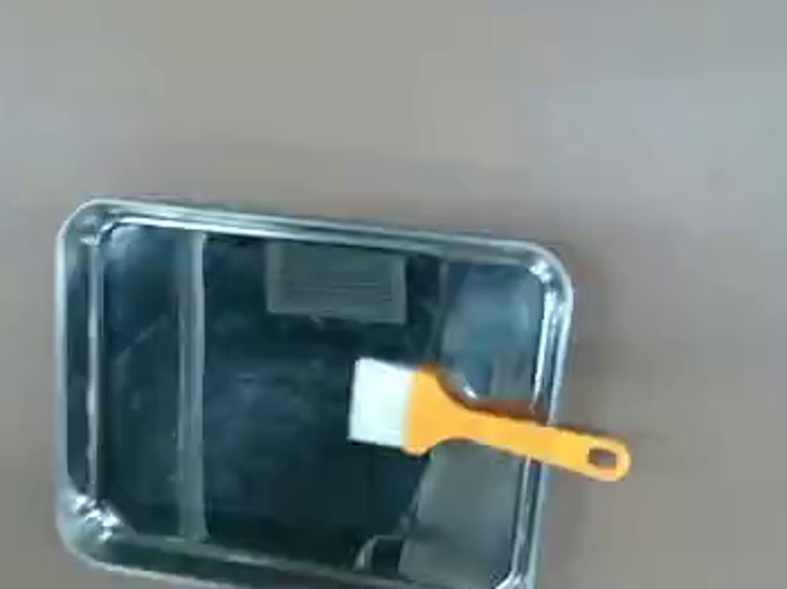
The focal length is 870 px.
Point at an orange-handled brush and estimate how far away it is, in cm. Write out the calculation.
Position in the image: (401, 408)
Edge pixels: (352, 399), (624, 446)
Span in the image = √((624 - 352)² + (446 - 399)²) = 276 px
Physical span ≈ 14.3 cm
Depth = focal length · physical span / span in the image = 870 · 14.3 / 276 = 45.1 cm
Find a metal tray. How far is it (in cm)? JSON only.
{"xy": [216, 329], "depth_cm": 46.6}
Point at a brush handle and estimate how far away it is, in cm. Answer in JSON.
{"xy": [601, 457], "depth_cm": 44.4}
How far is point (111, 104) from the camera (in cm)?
45.0
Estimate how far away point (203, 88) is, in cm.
44.1
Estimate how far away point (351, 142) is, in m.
0.435
